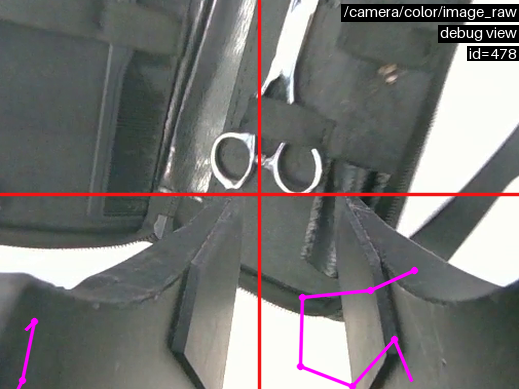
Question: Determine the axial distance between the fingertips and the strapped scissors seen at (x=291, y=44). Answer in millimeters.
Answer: 90 mm.

